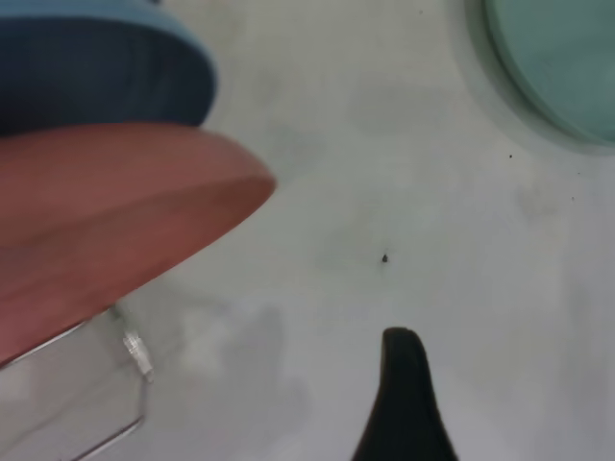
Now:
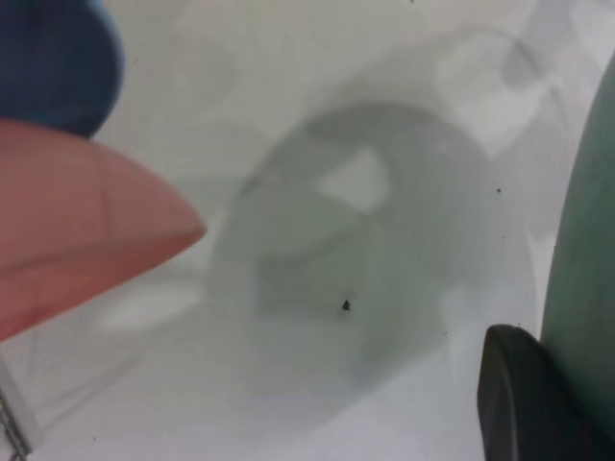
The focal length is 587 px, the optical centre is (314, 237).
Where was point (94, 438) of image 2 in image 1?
[206, 372]
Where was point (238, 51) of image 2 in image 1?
[290, 71]
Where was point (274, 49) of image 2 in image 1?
[318, 67]
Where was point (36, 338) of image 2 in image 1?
[160, 299]
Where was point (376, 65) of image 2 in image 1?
[402, 71]
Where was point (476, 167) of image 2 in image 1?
[495, 148]
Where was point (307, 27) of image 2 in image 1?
[344, 46]
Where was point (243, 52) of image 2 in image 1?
[294, 72]
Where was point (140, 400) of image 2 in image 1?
[237, 344]
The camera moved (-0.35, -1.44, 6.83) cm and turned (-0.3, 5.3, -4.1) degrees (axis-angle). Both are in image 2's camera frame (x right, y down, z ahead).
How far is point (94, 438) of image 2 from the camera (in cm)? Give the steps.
In image 1: (206, 372)
Lens distortion: small
With the camera's turn undone = (206, 372) rotated by (0.3, -5.3, 4.1) degrees = (139, 362)
Parallax in y = 362 - 438 = -76 px
Pixels from centre = 362 - 237 = 125 px
Depth = (focal length * move down - pixels from centre * move ahead) / parallax = (587 * (-1.44) - 125 * 6.83) / (-76) = (-845.28 - 853.75) / (-76) = -1699.03 / (-76) = 22.4 cm
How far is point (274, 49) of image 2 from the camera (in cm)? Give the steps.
In image 1: (318, 67)
Lens distortion: small
With the camera's turn undone = (318, 67) rotated by (0.3, -5.3, 4.1) degrees = (276, 62)
Parallax in y = 62 - 49 = 13 px
Pixels from centre = 62 - 237 = -175 px
Depth = (focal length * move down - pixels from centre * move ahead) / parallax = (587 * (-1.44) - (-175) * 6.83) / 13 = (-845.28 - (-1195.25)) / 13 = 349.97 / 13 = 26.9 cm
